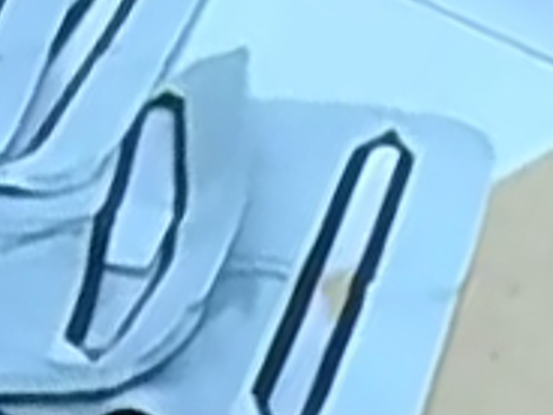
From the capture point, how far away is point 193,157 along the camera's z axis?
2.135ft

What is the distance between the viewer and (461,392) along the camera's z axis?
1.849 ft

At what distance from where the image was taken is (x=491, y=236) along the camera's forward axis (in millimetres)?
625

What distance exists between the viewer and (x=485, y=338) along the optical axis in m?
0.583

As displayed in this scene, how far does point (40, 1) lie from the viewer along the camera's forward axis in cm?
74.7

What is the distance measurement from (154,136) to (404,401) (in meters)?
0.156

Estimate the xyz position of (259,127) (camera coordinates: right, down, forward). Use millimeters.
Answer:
(-6, -27, 658)

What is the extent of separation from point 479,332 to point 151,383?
0.105 metres

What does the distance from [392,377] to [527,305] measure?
0.182ft

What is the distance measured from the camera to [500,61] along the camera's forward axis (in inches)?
27.97

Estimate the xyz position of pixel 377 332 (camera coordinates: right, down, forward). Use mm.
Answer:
(30, 37, 583)

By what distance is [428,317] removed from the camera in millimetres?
591

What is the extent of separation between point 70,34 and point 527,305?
224 millimetres

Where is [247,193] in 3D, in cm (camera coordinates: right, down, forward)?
(-0.9, -0.4, 62.7)

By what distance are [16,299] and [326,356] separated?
0.314 ft

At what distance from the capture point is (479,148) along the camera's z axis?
66.4 cm

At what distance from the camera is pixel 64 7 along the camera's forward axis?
2.441 feet

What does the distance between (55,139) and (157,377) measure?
149 mm
